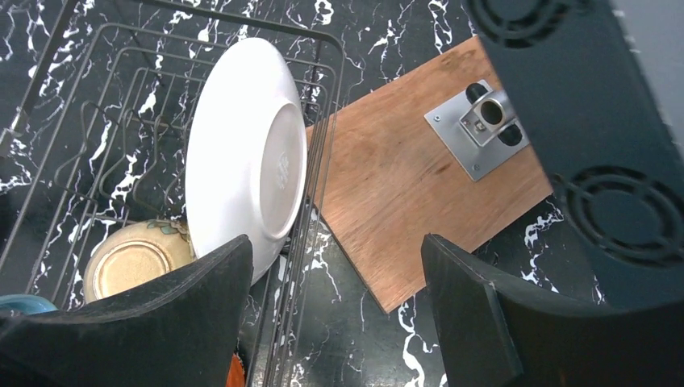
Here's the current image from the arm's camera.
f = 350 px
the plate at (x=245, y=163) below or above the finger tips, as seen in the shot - above
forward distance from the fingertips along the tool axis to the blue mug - 1.4 in
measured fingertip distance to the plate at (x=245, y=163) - 4.0 in
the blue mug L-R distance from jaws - left: 9.8 in
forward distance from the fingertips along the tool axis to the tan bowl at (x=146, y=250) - 2.8 in
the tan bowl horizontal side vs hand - left
